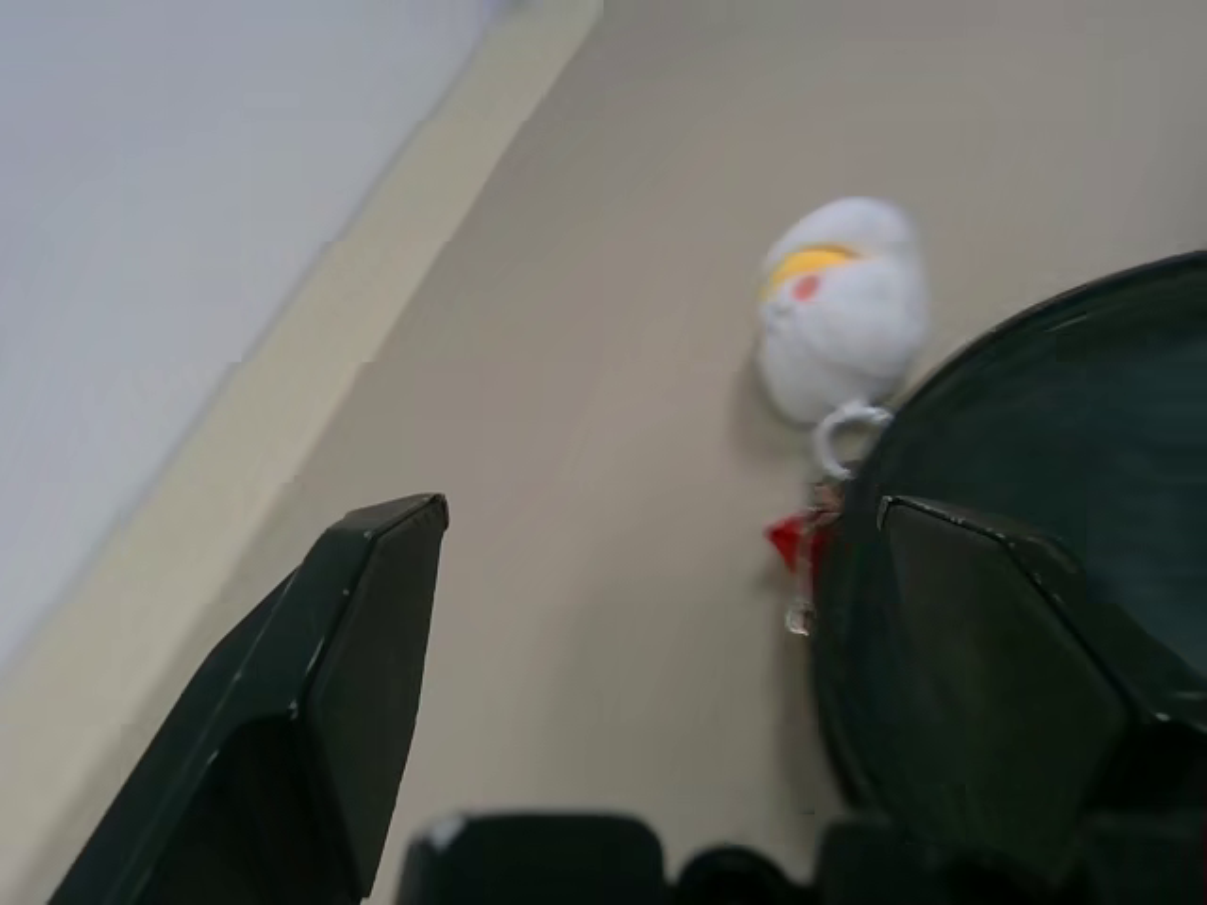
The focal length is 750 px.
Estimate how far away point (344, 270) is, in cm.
49.8
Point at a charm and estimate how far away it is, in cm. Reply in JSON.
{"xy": [842, 313], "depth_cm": 21.5}
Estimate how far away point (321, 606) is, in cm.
6.8
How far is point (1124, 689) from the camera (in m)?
0.062
